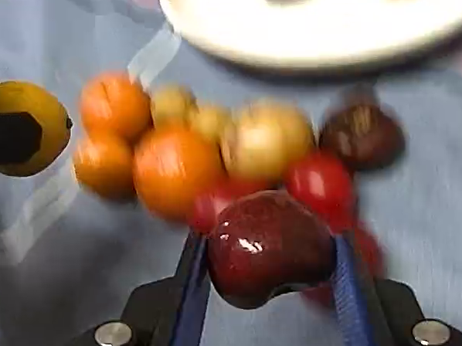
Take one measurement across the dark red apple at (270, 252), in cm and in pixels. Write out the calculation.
True size ≈ 2.6 cm
Endpoints: (252, 194), (284, 293)
Size in the image = √((284 − 252)² + (293 − 194)²) = 104 px
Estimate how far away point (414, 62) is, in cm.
26.1
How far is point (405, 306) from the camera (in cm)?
8.4
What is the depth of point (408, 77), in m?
0.255
